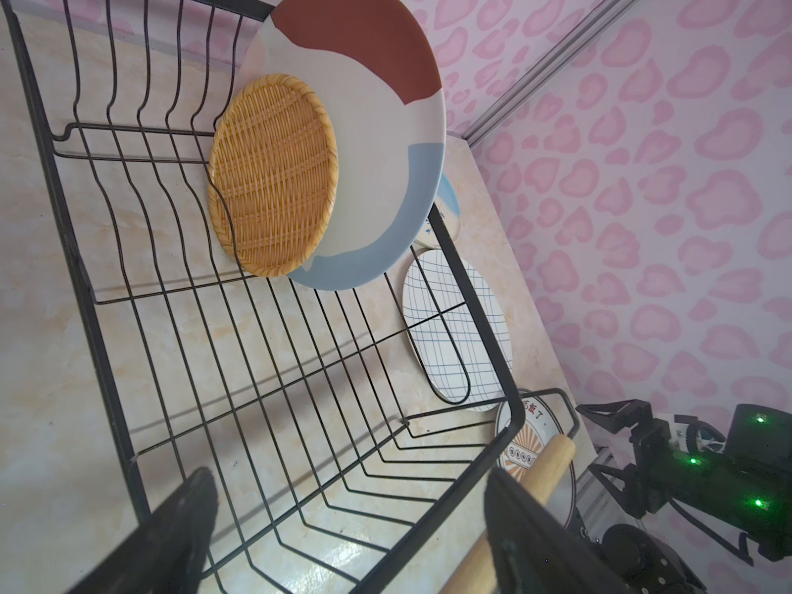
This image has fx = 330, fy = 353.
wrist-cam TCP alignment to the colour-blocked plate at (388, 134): right: 4 centimetres, up: 8 centimetres
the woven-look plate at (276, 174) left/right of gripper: left
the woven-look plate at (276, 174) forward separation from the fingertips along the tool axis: 29 centimetres
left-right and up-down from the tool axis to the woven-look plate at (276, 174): left: 7 centimetres, up: 4 centimetres
